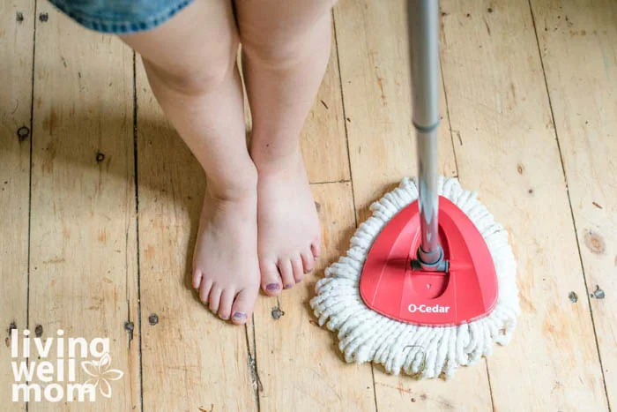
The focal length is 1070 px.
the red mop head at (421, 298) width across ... 0.9 ft
